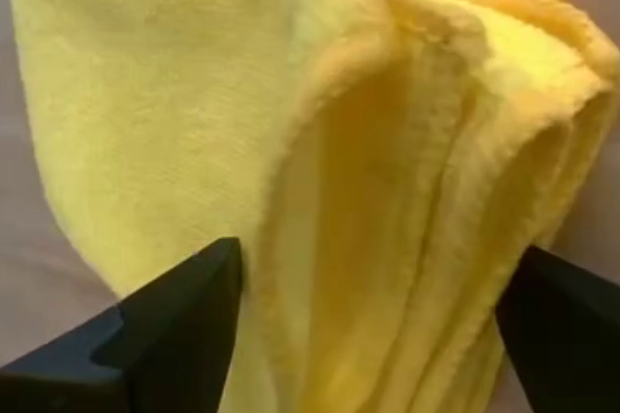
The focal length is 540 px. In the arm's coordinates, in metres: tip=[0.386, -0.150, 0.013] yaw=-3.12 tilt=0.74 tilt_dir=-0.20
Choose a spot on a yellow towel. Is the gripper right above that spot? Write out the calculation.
Yellow towel: at (533, 117)
Going straight down, the gripper lands at: (372, 261)
Gap right in the image ≈ 0.032 m
Gap up in the image ≈ 0.031 m
Image right, in the arm's axes = (cos(yaw), sin(yaw)) = (cos(-3.12), sin(-3.12)) = (-1.000, -0.022)
Image up, in the arm's axes = (-sin(yaw), cos(yaw)) = (0.022, -1.000)
Move = gap right × image right + gap up × image up = 0.032 × (-1.000, -0.022) + 0.031 × (0.022, -1.000) = (-0.031, -0.032) m
New position = tip + move = (0.386, -0.150) + (-0.031, -0.032) = (0.355, -0.182) m
Distance to move = √((-0.031)² + (-0.032)²) = 0.045 m
Lined up (within 0.02 m)? 0.045 ≥ 0.02, so no
